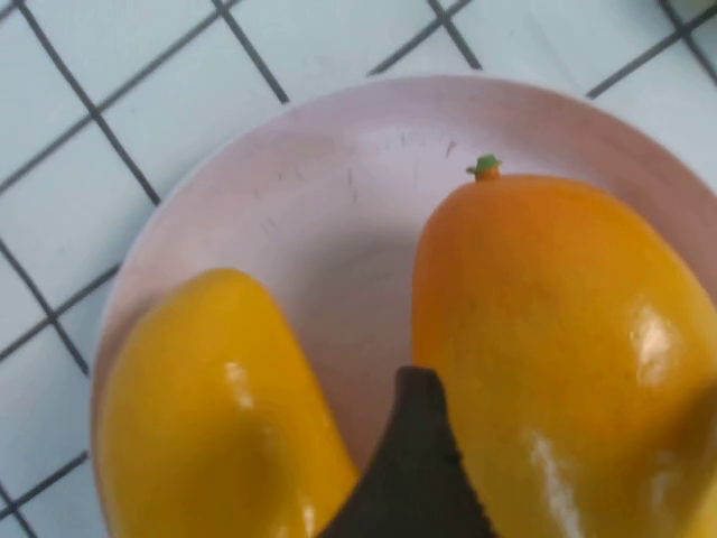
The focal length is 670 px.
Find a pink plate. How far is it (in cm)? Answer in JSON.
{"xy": [317, 202], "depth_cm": 19.3}
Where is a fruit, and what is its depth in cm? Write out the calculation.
Pixel: (220, 443)
Endpoints: (103, 403), (325, 403)
Span in pixels = 325 - 103 = 222 px
Actual span ~ 5.3 cm
Depth = focal length * actual span / span in pixels = 670 * 5.3 / 222 = 16.0 cm
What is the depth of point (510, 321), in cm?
11.8
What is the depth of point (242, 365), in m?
0.155
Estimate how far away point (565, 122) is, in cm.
17.4
